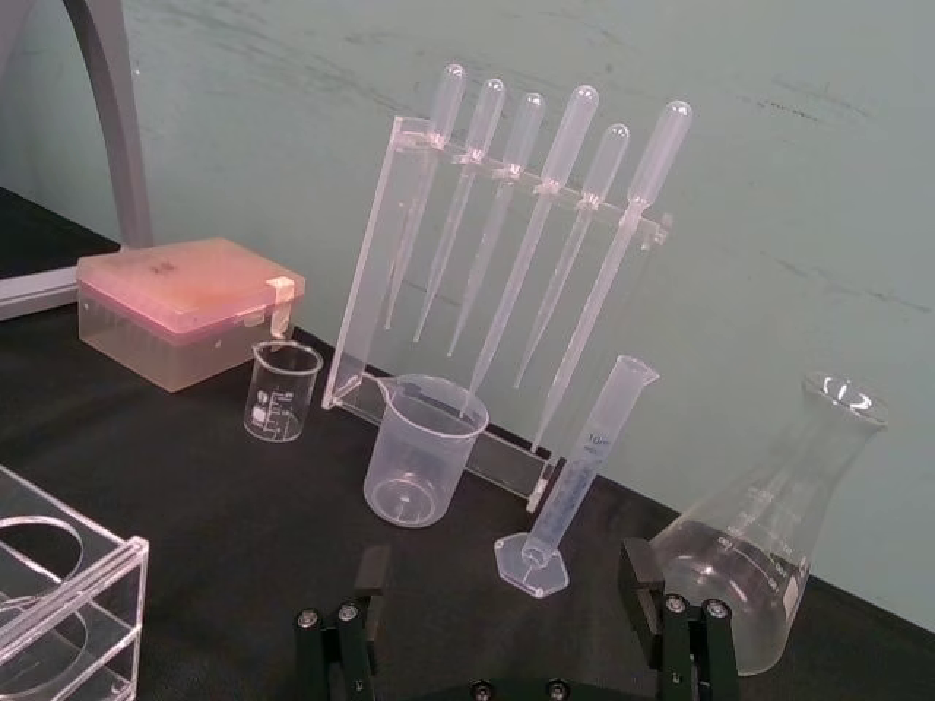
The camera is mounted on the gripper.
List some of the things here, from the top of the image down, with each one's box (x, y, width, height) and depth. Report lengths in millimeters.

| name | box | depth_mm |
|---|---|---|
| plastic transfer pipette | [384, 64, 82, 265] | 307 |
| plastic transfer pipette | [413, 79, 92, 263] | 311 |
| plastic transfer pipette | [469, 85, 130, 309] | 284 |
| plastic transfer pipette | [447, 93, 98, 263] | 302 |
| plastic transfer pipette | [532, 101, 160, 350] | 277 |
| clear acrylic pipette rack | [323, 117, 349, 393] | 331 |
| plastic transfer pipette | [514, 124, 116, 263] | 293 |
| pink lidded plastic box | [77, 238, 228, 153] | 325 |
| clear plastic beaker | [244, 340, 79, 103] | 322 |
| plastic transfer pipette | [495, 356, 164, 241] | 313 |
| glass erlenmeyer flask | [652, 372, 235, 304] | 288 |
| clear plastic beaker | [364, 375, 125, 152] | 320 |

